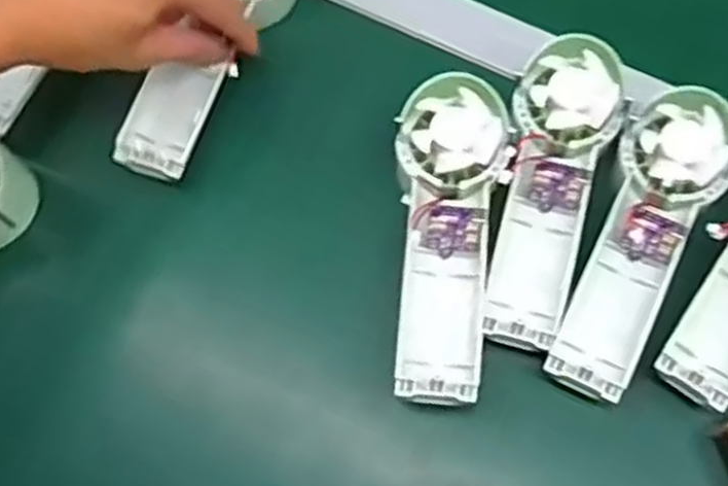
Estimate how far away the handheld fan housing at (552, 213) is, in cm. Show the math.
Edges: (588, 36), (495, 343)
Actual size ≈ 17.9 cm
Size in pixels = √((588 - 495)² + (343 - 36)²) = 321 px
Focal length ≈ 810 px
Depth = focal length · actual size / size in pixels = 810 · 17.9 / 321 = 45.2 cm
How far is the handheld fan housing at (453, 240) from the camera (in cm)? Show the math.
Edges: (453, 73), (453, 406)
Actual size ≈ 17.8 cm
Size in pixels = 406 - 73 = 333 px
Depth = focal length · actual size / size in pixels = 810 · 17.8 / 333 = 43.3 cm
